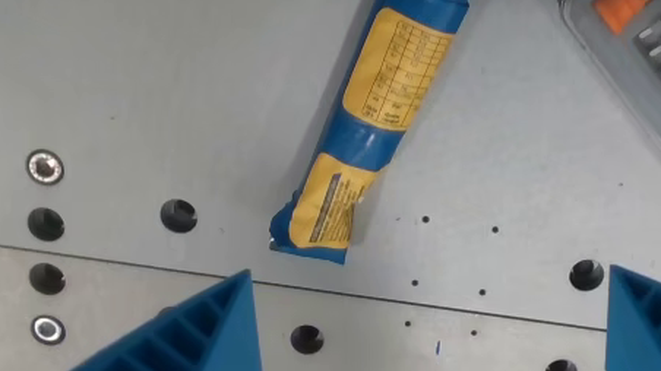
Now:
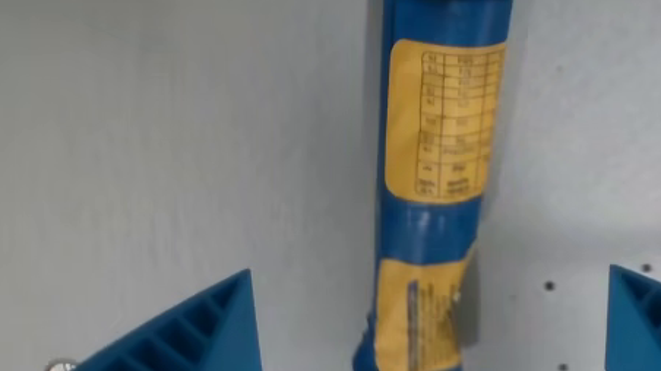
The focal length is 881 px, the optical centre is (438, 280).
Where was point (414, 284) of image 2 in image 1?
[338, 176]
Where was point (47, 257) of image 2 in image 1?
[69, 68]
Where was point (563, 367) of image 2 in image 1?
[415, 282]
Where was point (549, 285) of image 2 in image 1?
[425, 219]
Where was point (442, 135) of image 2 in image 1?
[393, 80]
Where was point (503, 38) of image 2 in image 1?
[454, 31]
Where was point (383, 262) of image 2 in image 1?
[321, 154]
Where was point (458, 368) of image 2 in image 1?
[344, 253]
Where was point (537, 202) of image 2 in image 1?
[437, 155]
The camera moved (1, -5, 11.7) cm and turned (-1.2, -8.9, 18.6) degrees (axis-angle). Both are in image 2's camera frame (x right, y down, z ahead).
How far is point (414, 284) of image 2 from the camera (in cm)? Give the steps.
In image 1: (338, 176)
Lens distortion: small
Without the rotation = (338, 176) rotated by (1.2, 8.9, -18.6) degrees = (442, 174)
Disparity in y = 174 - 284 = -110 px
Pixels from centre = 174 - 280 = -106 px
Depth = (focal length * move down - pixels from centre * move ahead) / disparity = (881 * (-5) - (-106) * 11.7) / (-110) = (-4405 - (-1240.2)) / (-110) = -3164.8 / (-110) = 28.8 cm
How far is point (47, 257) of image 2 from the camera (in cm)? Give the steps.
In image 1: (69, 68)
Lens distortion: small
Without the rotation = (69, 68) rotated by (1.2, 8.9, -18.6) degrees = (170, 162)
Disparity in x = 170 - 47 = 123 px
Pixels from centre = 170 - 438 = -268 px
Depth = (focal length * move right - pixels from centre * move ahead) / disparity = (881 * 1 - (-268) * 11.7) / 123 = (881 - (-3135.6)) / 123 = 4016.6 / 123 = 32.7 cm
